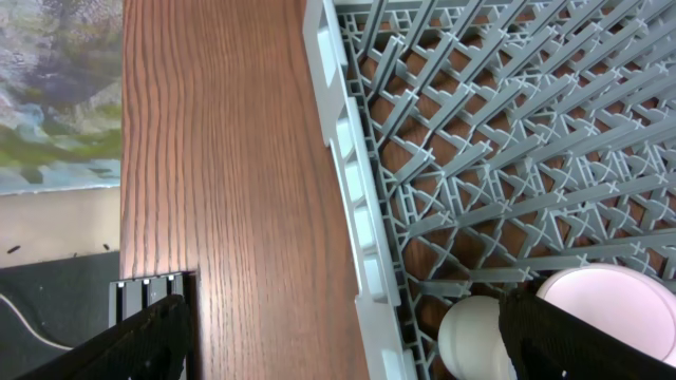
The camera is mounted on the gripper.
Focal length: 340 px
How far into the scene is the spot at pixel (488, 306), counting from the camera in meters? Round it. 0.25
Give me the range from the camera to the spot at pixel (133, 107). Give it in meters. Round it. 0.35
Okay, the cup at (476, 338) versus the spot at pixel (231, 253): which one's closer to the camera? cup at (476, 338)
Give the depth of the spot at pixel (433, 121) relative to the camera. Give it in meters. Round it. 0.35
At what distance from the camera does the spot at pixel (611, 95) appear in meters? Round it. 0.39
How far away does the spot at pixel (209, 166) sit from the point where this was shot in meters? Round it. 0.34
